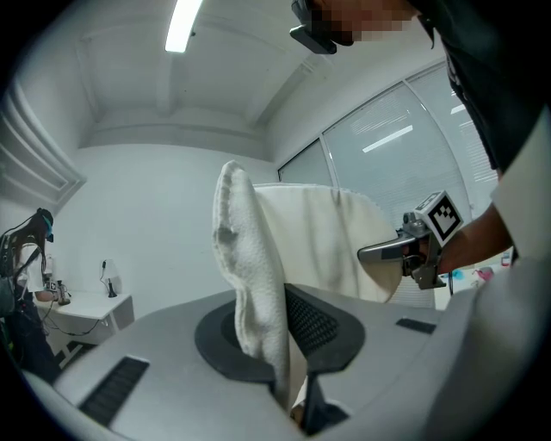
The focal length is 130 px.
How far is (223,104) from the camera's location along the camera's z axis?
170.7 cm

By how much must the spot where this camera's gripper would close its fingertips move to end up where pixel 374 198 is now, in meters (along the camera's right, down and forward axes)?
(0.871, -0.251, 0.877)

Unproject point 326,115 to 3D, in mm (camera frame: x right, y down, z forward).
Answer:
(636, -1298, 1287)

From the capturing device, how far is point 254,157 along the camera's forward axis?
209.0 cm

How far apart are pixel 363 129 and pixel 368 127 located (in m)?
0.058

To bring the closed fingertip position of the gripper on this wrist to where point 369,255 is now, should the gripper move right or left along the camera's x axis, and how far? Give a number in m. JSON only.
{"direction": "right", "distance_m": 0.146}

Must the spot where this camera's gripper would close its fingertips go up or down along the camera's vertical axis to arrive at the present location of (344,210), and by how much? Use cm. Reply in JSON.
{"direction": "up", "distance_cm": 7.2}

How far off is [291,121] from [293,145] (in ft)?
1.450

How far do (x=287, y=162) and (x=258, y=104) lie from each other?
3.858 ft

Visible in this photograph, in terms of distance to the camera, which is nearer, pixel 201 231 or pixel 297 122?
pixel 201 231

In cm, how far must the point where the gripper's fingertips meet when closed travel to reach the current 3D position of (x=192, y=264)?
152.2

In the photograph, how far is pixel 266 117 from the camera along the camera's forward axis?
6.988ft

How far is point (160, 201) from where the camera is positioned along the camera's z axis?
45.61 inches

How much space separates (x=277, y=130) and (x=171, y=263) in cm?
248.6

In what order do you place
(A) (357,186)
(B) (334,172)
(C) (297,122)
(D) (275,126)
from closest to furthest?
(A) (357,186) → (B) (334,172) → (C) (297,122) → (D) (275,126)

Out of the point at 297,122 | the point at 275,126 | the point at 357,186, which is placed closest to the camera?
the point at 357,186

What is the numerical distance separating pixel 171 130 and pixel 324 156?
219.7 centimetres

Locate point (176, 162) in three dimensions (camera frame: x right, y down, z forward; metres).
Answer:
(-1.214, -0.717, 1.288)

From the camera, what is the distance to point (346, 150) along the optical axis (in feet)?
3.773

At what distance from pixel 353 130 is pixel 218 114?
2154 millimetres

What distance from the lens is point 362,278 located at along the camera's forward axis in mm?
181

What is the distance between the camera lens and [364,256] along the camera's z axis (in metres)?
0.186

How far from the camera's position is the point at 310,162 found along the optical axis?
5.050ft

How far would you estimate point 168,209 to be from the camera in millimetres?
1197

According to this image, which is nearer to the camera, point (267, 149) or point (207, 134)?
point (207, 134)

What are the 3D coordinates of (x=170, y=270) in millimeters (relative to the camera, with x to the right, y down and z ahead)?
(-1107, 534, 1114)

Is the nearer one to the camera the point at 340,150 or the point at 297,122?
the point at 340,150
